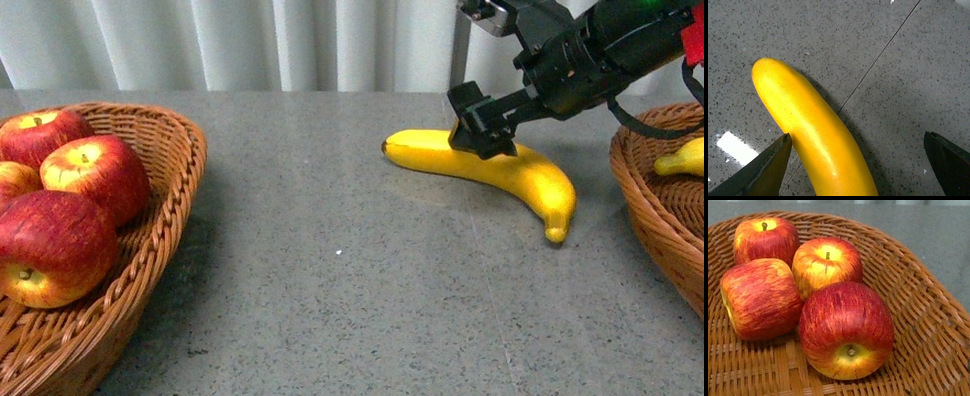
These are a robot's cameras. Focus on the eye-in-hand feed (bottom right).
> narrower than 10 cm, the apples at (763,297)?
Yep
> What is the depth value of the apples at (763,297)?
257 mm
